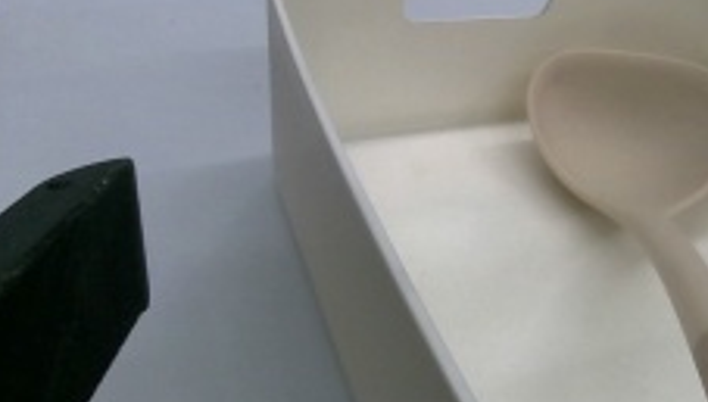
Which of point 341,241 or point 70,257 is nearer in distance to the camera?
point 70,257

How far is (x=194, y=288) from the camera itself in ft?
0.757

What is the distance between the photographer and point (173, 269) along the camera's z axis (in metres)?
0.235

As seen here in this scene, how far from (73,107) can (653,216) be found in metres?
0.238

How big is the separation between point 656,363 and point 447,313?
7.1 cm

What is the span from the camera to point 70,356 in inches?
3.02

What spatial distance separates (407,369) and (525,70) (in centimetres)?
20.7

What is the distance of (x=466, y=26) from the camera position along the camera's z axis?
0.278 meters

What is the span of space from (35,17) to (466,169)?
228 millimetres

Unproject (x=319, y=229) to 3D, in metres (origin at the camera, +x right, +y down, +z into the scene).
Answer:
(-0.009, 0.007, 0.185)

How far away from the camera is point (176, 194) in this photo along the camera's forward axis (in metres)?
0.261

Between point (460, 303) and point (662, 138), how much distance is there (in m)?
0.118

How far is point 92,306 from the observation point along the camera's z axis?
8.1cm

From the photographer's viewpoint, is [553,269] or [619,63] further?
[619,63]

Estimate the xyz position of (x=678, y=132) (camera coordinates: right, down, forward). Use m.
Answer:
(0.135, -0.029, 0.275)

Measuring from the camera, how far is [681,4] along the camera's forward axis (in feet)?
0.927

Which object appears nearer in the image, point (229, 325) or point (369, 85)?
point (229, 325)

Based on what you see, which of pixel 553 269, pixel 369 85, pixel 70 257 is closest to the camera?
pixel 70 257

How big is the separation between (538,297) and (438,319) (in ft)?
0.127

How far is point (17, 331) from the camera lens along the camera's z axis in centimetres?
6.6

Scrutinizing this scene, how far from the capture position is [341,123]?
11.23 inches

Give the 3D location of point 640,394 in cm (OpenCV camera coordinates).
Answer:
(9.1, 6.1, 21.7)

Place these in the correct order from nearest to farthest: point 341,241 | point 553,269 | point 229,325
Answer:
point 341,241
point 229,325
point 553,269
